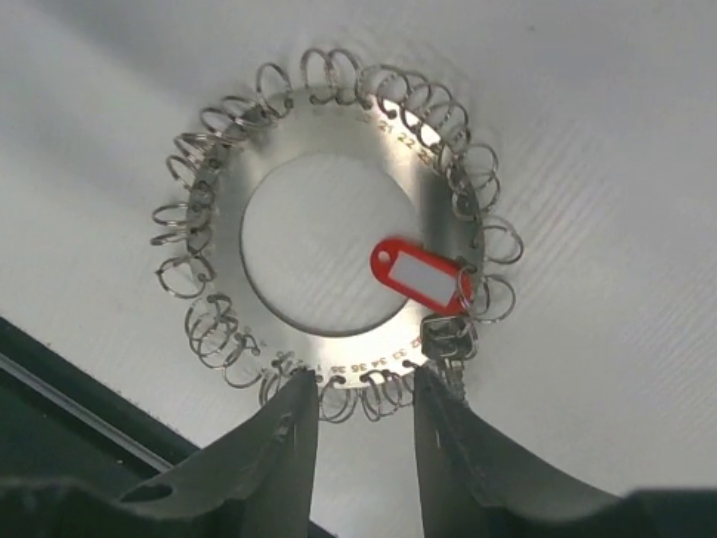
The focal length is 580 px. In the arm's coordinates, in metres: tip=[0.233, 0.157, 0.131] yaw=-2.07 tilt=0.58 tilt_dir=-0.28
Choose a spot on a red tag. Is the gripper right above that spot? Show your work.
Red tag: at (420, 274)
Going straight down, the gripper lands at: (404, 268)
Error right in the image ≈ 0.007 m
Error up in the image ≈ -0.003 m
Image right, in the arm's axes = (cos(yaw), sin(yaw)) = (cos(-2.07), sin(-2.07)) = (-0.479, -0.878)
Image up, in the arm's axes = (-sin(yaw), cos(yaw)) = (0.878, -0.479)
Move = error right × image right + error up × image up = 0.007 × (-0.479, -0.878) + (-0.003) × (0.878, -0.479) = (-0.006, -0.005) m
Target = tip + move = (0.233, 0.157) + (-0.006, -0.005) = (0.227, 0.152) m
Length of the move = √((-0.006)² + (-0.005)²) = 0.008 m
Lined up (within 0.02 m)? 0.008 < 0.02, so yes
